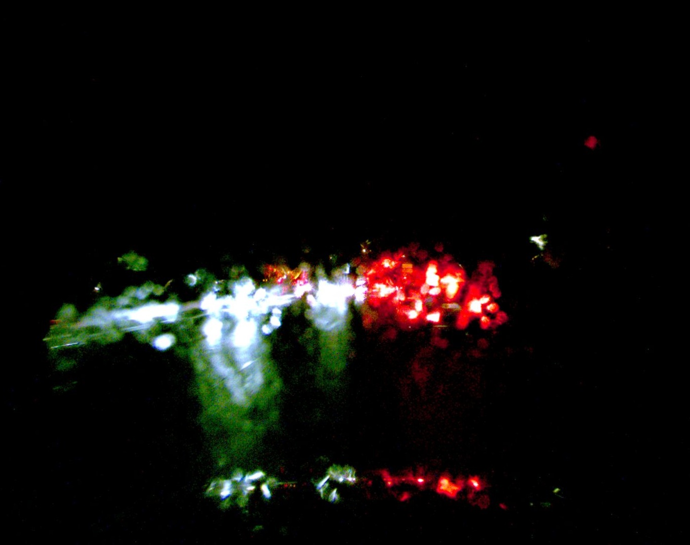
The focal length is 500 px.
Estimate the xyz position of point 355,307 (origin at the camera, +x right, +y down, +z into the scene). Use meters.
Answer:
(1.02, 3.29, 47.38)

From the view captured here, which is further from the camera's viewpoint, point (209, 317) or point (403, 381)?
point (209, 317)

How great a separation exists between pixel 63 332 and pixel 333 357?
5173mm

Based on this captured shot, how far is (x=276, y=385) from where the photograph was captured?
772 cm

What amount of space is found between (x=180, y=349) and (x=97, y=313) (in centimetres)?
548

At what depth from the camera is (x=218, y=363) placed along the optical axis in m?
9.98

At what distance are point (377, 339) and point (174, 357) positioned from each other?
569 centimetres

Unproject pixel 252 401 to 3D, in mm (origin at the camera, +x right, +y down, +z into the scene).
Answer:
(-1267, 1753, 6834)

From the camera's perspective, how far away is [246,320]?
950 inches

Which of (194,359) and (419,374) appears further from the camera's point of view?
(194,359)

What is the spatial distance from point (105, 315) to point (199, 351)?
20.2 feet

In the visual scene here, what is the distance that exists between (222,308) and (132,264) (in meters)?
46.7

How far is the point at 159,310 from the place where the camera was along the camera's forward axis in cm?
2043

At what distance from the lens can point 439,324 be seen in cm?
1273

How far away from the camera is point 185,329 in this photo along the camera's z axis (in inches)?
691

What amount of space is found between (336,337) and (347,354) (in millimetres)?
3835

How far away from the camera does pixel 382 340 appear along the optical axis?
13.4 meters

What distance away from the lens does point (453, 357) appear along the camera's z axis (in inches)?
406

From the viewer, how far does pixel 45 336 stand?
28.6 feet

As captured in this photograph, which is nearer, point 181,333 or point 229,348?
point 229,348

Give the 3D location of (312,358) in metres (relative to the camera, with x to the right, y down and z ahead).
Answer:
(-0.68, 1.80, 10.54)

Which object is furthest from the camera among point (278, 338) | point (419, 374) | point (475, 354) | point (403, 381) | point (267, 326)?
point (267, 326)

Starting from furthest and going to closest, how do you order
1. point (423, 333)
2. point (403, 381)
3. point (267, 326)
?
point (267, 326) > point (423, 333) > point (403, 381)
